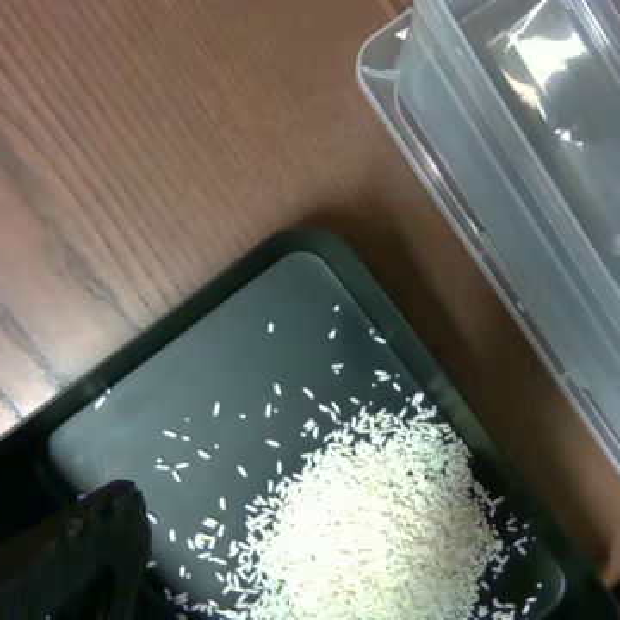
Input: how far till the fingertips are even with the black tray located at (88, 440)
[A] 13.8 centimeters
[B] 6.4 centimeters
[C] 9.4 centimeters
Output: [A]
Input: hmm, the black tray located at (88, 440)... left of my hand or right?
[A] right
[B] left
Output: [B]
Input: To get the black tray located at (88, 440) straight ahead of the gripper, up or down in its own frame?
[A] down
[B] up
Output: [A]
